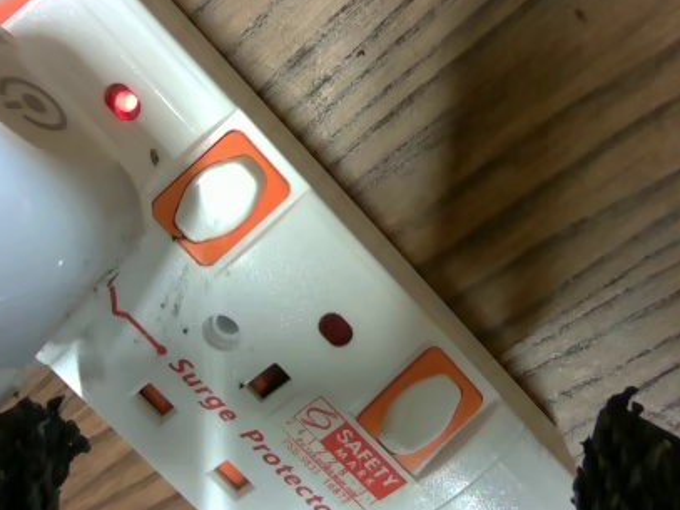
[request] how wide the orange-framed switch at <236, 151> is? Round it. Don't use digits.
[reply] Two centimetres.
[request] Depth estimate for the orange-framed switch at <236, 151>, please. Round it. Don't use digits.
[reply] Ten centimetres.
